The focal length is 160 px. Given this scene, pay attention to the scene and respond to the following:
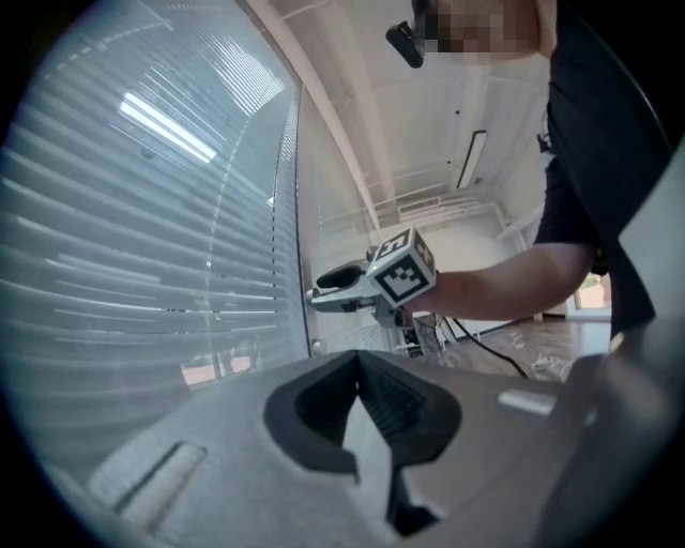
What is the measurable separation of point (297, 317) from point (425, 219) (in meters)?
3.294

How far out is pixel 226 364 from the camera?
0.495 ft

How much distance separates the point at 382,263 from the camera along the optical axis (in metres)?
0.181

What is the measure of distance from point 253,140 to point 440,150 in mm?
2972

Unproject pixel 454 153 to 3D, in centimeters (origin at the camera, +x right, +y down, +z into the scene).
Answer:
(178.6, -195.5, 203.4)

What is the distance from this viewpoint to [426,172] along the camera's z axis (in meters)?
2.475

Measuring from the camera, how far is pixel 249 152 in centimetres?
24.4

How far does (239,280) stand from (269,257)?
7.6cm

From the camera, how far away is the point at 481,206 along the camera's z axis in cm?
252.9

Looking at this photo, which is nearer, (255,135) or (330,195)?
(255,135)

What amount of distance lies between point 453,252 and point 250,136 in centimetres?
349.8

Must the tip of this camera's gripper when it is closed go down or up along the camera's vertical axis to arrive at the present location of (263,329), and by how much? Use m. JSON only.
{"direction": "down", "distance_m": 0.035}

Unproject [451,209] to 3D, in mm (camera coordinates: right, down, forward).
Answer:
(2058, -1222, 2752)

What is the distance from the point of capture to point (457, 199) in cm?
273.3

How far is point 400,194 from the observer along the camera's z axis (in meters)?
3.009

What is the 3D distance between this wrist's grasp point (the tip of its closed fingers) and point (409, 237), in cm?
14.0

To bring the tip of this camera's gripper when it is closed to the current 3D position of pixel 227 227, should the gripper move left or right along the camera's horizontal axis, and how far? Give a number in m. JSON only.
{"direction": "left", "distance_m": 0.176}

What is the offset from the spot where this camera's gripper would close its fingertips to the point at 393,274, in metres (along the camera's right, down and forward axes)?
(0.046, -0.049, 0.073)

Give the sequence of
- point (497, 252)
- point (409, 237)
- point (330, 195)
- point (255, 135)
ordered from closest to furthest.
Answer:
point (409, 237) → point (255, 135) → point (330, 195) → point (497, 252)

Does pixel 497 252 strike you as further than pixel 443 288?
Yes

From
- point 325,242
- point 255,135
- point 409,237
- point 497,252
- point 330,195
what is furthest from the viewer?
point 497,252

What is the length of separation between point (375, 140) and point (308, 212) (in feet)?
7.702

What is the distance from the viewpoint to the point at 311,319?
12.46 inches

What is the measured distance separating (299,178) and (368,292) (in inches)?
15.36

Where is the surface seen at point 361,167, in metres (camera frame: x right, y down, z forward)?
(0.241, -1.721, 2.408)

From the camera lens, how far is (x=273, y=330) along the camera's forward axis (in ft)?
0.779
